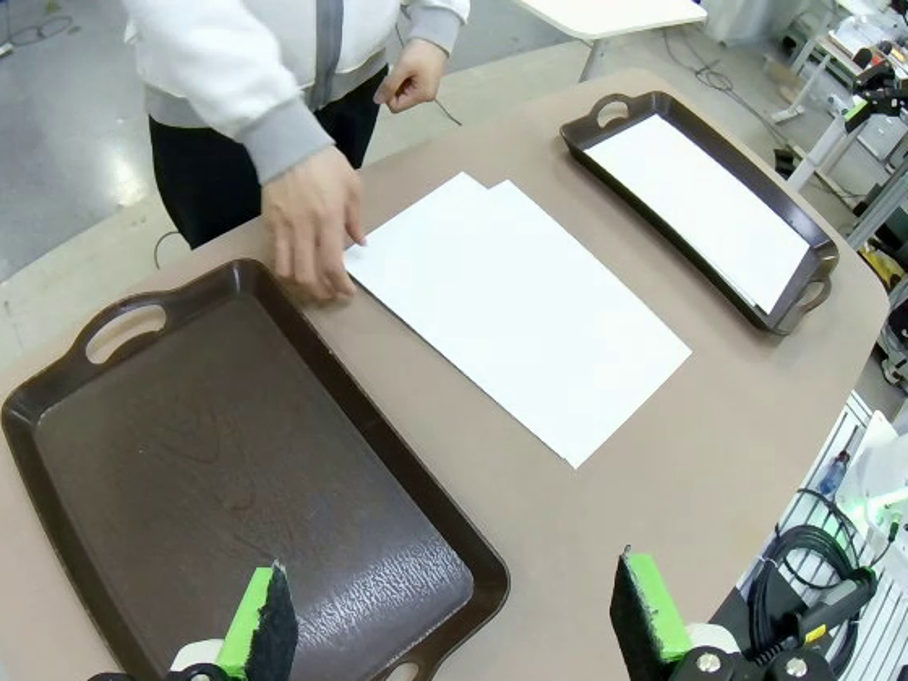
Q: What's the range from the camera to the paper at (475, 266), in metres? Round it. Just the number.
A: 0.60
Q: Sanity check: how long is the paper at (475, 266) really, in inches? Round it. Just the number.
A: 13
